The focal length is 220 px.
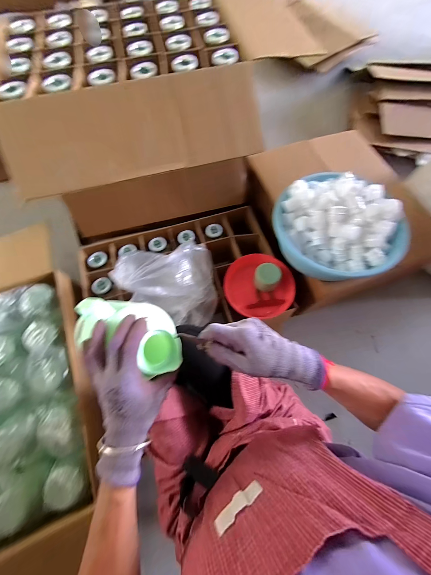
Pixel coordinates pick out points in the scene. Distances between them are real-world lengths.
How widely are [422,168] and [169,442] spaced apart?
1458 mm

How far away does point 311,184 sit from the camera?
0.650 m

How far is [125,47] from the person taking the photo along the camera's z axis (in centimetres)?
62.0

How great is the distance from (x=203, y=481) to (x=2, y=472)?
494mm

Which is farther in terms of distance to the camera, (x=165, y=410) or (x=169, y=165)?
(x=169, y=165)

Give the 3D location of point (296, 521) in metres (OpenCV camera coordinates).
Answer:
(0.073, 0.211, 0.198)

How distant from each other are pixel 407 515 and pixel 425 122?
1.684 meters

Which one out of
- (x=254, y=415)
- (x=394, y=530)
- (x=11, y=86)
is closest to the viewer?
(x=394, y=530)

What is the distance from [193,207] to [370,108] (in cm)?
144.4

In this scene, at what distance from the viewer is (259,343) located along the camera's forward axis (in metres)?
0.273

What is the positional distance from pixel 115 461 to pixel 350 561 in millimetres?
235

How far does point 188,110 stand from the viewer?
1.895 feet

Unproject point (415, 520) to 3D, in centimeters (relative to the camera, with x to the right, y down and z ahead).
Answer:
(15.8, 18.4, 17.3)

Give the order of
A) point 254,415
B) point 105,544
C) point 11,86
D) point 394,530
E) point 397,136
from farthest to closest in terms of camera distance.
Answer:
1. point 397,136
2. point 11,86
3. point 254,415
4. point 105,544
5. point 394,530

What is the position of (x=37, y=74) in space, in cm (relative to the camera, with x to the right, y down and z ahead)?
(-46.7, -55.8, 57.4)

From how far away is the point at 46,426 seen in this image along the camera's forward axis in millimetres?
545

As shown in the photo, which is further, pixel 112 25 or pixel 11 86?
pixel 112 25

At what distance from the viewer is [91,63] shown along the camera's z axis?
0.592 meters

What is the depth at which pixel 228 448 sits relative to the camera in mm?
421

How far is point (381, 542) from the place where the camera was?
16.8 centimetres

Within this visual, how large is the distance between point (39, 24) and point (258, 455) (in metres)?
1.257

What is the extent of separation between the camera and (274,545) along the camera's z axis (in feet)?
0.618

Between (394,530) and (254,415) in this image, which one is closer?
(394,530)
